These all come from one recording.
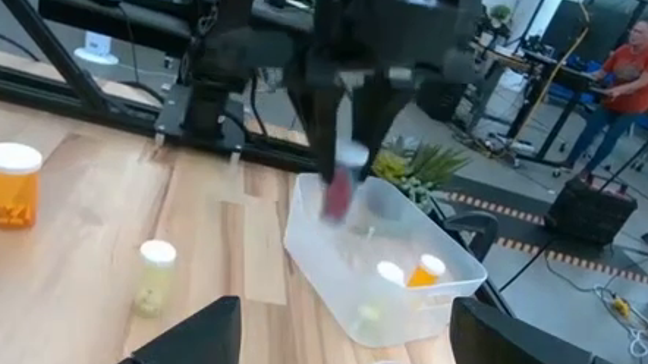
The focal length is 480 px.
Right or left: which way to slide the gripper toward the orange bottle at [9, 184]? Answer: Left.
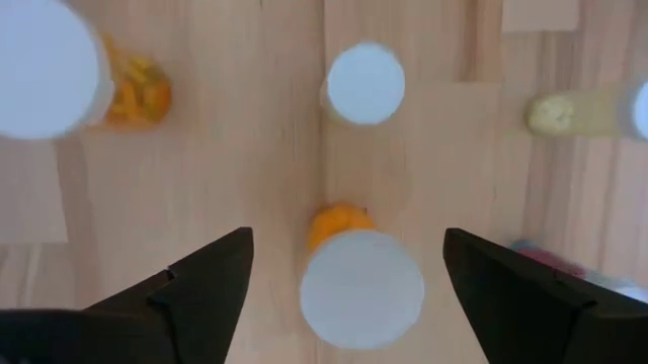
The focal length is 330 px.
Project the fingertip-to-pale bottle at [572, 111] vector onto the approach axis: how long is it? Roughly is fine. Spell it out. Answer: Six centimetres.
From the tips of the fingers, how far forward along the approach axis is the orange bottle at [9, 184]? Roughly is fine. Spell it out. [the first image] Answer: Twenty-nine centimetres.
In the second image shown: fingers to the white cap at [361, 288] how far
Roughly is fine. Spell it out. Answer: Two centimetres.
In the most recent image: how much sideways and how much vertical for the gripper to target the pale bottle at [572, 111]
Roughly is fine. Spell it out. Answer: Eleven centimetres to the right / three centimetres up.
